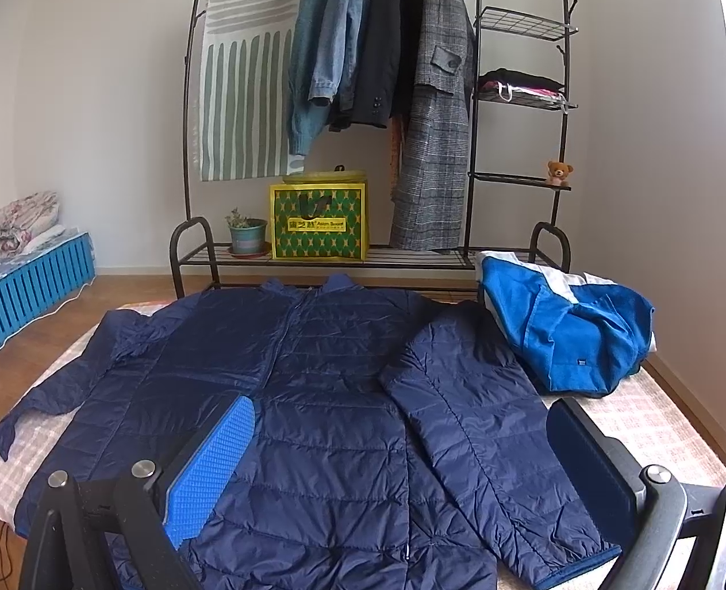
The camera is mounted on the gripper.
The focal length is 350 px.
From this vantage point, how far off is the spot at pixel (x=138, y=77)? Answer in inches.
55.8 inches

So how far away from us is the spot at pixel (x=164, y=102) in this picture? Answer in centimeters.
147.9 centimeters

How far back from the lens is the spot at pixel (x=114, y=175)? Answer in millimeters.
1646 millimeters

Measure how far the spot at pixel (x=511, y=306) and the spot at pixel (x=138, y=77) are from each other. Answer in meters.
2.162 meters

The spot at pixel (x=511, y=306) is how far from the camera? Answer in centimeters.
50.4 centimeters

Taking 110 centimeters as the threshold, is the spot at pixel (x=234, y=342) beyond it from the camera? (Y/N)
N

